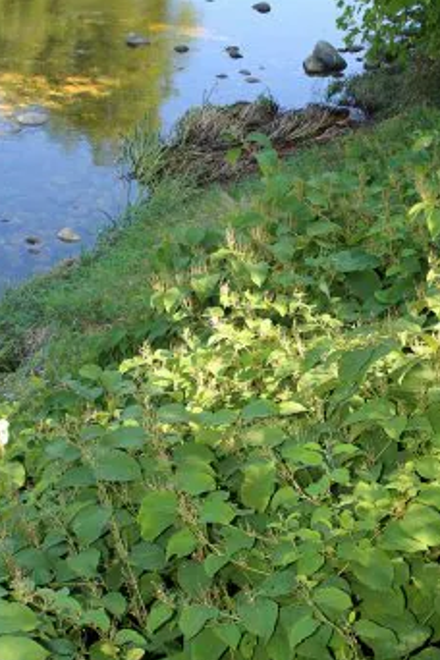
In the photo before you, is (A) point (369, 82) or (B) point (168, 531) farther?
(A) point (369, 82)

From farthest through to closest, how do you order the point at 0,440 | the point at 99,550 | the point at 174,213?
the point at 174,213
the point at 0,440
the point at 99,550

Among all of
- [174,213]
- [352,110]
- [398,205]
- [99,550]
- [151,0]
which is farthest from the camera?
[151,0]

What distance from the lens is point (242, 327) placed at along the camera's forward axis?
12.4 feet

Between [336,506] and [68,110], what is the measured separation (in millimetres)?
7650

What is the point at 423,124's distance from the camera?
668 centimetres

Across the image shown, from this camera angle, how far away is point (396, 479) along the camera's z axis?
82.8 inches

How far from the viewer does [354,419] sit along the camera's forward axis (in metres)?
2.30

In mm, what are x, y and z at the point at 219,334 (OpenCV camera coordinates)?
(-2, 13, 3174)

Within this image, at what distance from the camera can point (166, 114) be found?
30.4 ft

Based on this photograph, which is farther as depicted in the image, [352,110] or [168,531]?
[352,110]

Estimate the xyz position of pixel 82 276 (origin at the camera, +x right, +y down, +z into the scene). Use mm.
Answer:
(-775, -300, 6481)

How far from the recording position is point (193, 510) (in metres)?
2.19

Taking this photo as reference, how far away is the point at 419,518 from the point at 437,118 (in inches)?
188

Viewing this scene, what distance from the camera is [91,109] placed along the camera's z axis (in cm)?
937

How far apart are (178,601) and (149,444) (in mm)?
429

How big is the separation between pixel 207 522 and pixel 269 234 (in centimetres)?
220

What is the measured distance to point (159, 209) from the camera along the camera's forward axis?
7.41 metres

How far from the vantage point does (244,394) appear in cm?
286

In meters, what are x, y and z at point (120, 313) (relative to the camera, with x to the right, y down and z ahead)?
(-0.44, -0.07, 5.16)

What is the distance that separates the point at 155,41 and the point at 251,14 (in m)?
1.41

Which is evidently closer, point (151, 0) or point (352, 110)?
point (352, 110)

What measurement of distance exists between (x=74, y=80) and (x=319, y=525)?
8339mm
